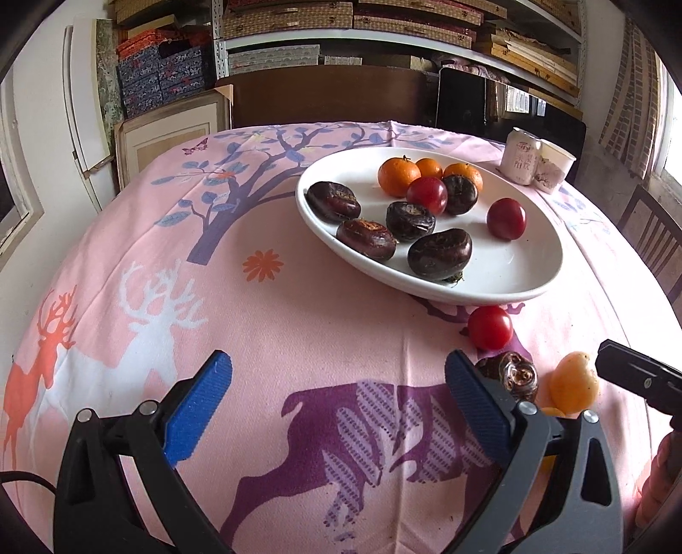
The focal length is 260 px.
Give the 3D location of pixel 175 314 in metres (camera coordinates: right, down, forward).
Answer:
(-0.117, 0.024, 0.162)

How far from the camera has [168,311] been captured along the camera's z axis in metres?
0.163

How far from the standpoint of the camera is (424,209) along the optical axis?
8.07 inches

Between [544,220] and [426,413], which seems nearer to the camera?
[426,413]

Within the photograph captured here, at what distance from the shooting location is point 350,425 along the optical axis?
120 mm

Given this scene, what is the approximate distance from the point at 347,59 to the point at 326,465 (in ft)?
4.144

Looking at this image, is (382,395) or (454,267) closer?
(382,395)

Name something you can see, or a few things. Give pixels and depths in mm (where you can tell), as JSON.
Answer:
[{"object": "paper cup", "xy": [554, 163]}, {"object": "wooden chair", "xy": [651, 230]}, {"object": "red tomato", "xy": [490, 327], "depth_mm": 136}, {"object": "white oval plate", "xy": [511, 294], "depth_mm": 129}, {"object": "dark water chestnut", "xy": [511, 377]}, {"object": "drink can", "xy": [521, 155], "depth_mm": 310}]

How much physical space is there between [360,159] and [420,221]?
142mm

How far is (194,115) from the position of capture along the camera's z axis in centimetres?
82.7

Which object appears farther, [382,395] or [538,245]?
[538,245]

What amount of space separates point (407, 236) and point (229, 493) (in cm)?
20.4

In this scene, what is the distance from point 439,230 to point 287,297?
0.147 m

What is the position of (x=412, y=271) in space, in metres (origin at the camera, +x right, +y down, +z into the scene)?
(0.053, -0.007, 0.182)

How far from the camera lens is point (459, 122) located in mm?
884

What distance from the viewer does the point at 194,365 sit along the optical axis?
13.8cm

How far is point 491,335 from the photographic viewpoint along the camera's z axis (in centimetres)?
13.6

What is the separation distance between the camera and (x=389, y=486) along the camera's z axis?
0.097 m
